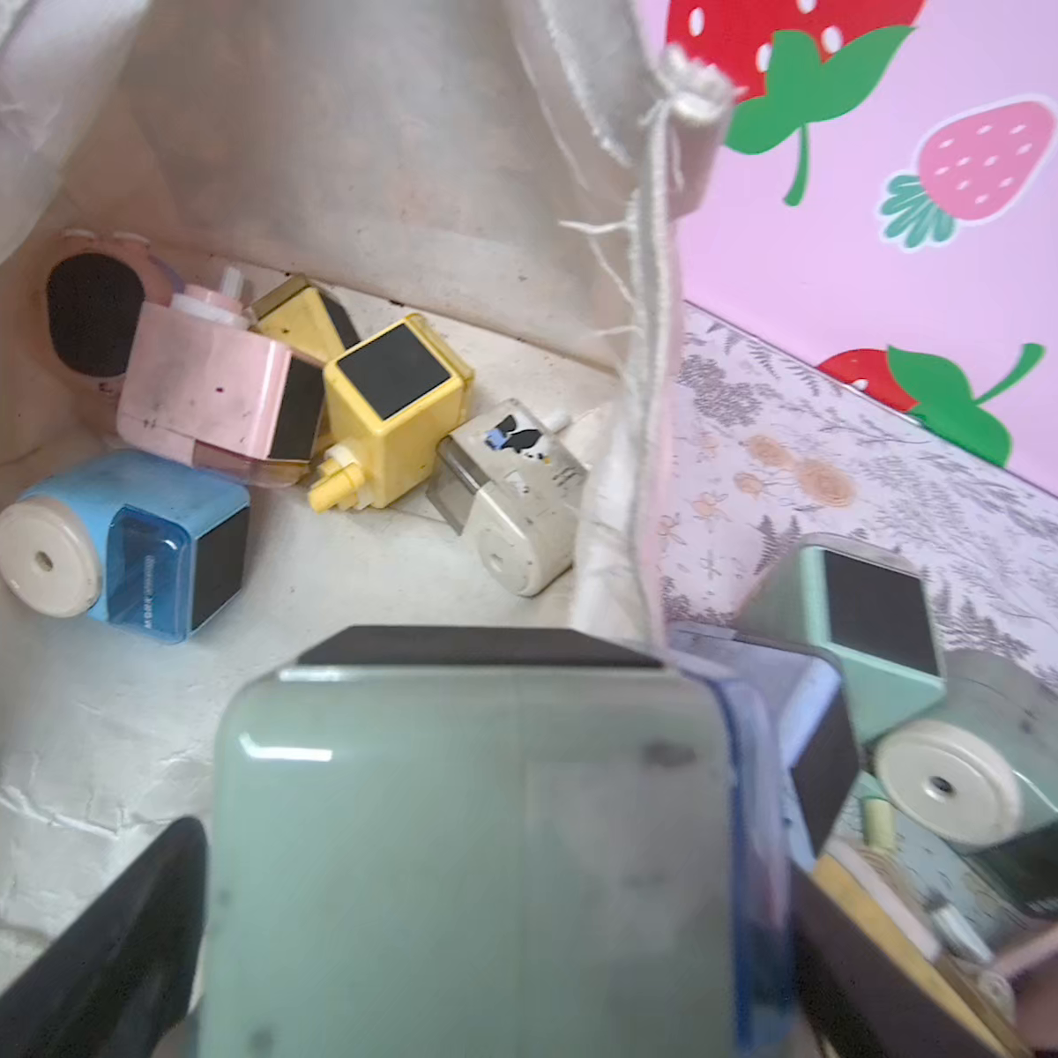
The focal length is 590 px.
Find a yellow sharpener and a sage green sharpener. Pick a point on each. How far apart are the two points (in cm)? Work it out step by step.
Yellow sharpener: pixel (399, 383), depth ≈ 27.6 cm
Sage green sharpener: pixel (840, 597), depth ≈ 24.6 cm
Difference across the image ≈ 20.6 cm
Depth difference = 27.6 − 24.6 = 3.0 cm
Distance = √(difference across the image² + depth difference²) = √(20.6² + 3.0²) = 20.8 cm
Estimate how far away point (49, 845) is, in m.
0.214
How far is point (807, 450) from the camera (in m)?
0.425
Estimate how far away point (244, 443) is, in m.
0.260
